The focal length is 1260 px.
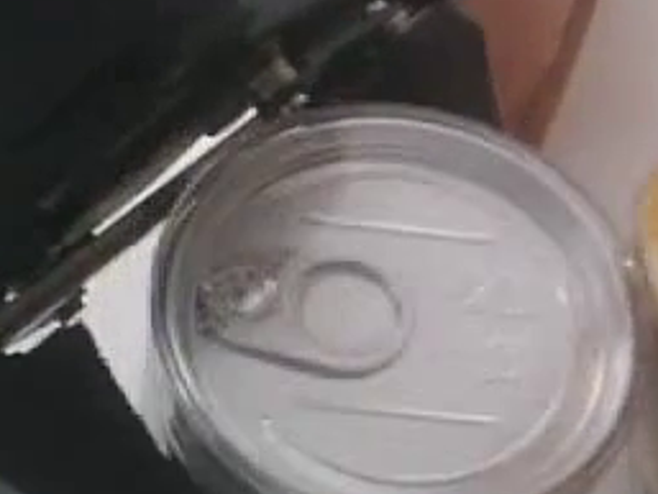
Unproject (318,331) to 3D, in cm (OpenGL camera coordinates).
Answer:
(-0.1, -1.1, -16.2)

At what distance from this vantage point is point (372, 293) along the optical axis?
16.4 cm

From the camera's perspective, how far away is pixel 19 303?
17.1cm

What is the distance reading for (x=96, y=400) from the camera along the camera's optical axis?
6.93 inches

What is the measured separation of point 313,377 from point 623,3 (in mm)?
226

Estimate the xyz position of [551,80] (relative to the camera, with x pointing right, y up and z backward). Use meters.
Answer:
(0.059, 0.044, -0.336)

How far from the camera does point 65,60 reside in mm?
167

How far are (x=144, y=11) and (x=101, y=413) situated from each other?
0.06 meters

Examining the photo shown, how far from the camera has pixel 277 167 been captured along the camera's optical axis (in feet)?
0.56

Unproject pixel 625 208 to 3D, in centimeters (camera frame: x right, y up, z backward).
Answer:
(7.6, 1.0, -31.9)

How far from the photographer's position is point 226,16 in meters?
0.17

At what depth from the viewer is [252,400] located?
0.16 metres

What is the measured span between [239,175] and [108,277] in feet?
0.59

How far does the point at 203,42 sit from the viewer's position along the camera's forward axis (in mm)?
173

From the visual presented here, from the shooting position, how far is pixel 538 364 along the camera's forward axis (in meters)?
0.16

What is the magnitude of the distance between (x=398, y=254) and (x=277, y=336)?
0.02 metres
